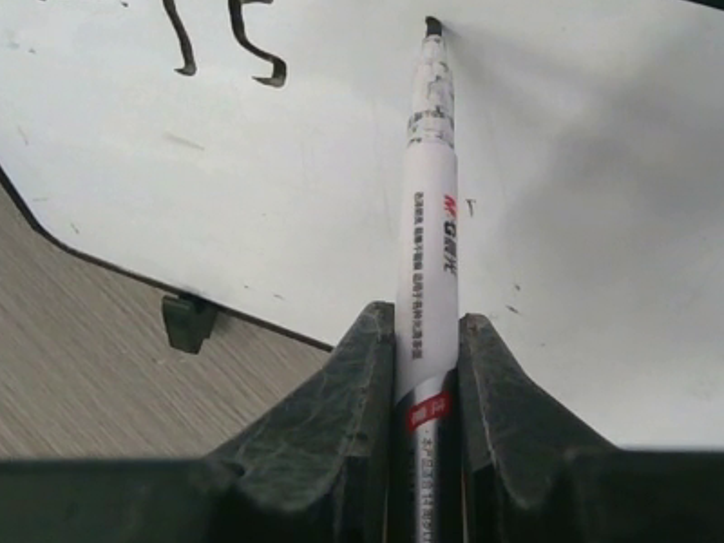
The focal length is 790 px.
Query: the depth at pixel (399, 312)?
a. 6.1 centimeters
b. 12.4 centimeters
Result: b
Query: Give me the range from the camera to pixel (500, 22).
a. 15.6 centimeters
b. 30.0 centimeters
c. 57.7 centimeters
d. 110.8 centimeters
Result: a
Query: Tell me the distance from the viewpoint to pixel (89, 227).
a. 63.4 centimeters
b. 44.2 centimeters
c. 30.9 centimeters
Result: c
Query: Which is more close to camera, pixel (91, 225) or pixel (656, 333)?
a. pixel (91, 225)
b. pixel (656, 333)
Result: b
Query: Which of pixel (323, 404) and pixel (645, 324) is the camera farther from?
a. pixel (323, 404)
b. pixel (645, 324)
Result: b
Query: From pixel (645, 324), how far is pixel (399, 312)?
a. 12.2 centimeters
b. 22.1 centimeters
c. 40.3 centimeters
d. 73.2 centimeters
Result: a
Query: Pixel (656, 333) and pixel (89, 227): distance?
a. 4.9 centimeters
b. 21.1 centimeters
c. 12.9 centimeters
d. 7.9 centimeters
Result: b
